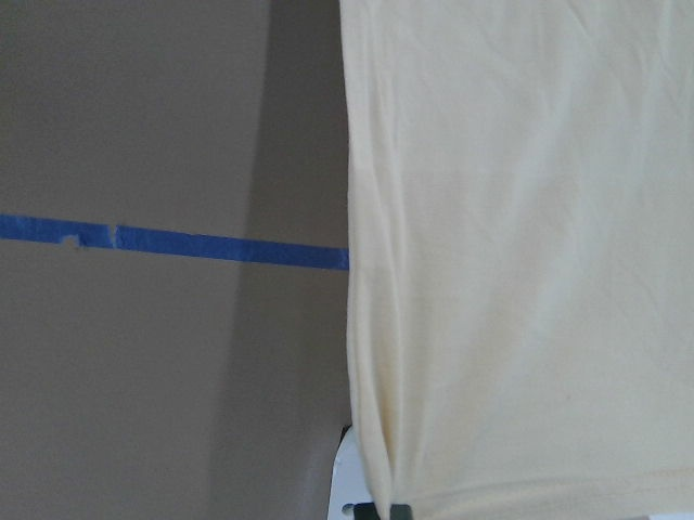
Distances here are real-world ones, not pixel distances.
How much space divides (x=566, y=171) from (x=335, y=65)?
11.9 centimetres

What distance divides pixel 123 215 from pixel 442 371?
0.507ft

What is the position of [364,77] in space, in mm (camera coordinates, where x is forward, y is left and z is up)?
(211, -7, 78)

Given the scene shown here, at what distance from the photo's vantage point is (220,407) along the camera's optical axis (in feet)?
0.777

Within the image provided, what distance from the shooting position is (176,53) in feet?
0.702

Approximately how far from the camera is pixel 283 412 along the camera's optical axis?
0.793 ft

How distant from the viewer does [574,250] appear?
242 millimetres

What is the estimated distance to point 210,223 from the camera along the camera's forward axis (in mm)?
229

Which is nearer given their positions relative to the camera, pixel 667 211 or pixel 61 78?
pixel 61 78

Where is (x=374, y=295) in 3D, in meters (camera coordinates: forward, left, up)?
(0.191, -0.010, -0.012)

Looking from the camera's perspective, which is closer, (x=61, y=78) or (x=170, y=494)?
(x=61, y=78)

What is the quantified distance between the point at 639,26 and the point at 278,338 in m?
0.227

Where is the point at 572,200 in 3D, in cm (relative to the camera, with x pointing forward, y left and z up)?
(24.0, -10.7, 3.0)

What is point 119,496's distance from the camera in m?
0.238

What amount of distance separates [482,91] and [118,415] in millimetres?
221

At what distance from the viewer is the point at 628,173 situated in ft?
0.815

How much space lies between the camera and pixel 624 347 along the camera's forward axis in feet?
0.825

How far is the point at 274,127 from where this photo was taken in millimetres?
222

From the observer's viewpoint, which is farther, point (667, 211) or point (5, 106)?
point (667, 211)

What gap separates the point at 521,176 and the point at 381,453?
139 mm

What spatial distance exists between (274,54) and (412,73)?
0.196ft
